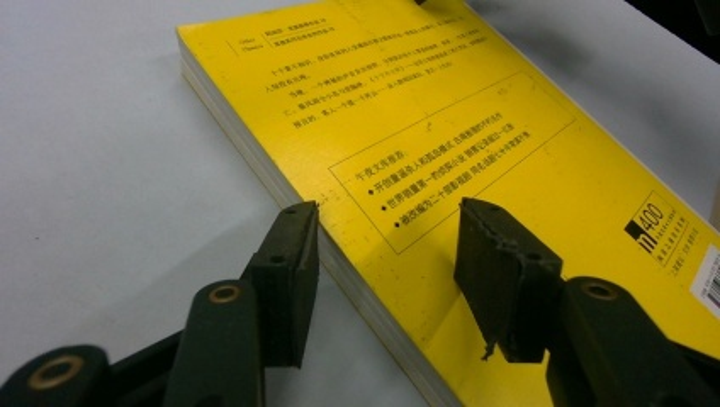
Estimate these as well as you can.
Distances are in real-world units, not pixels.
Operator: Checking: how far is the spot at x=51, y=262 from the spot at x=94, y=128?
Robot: 4.6 cm.
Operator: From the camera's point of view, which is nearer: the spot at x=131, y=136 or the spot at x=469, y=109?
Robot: The spot at x=131, y=136.
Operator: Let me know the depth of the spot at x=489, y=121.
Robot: 15.5 cm.
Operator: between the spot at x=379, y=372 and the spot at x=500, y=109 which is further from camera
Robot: The spot at x=500, y=109.
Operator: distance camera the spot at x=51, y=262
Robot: 9.6 cm.
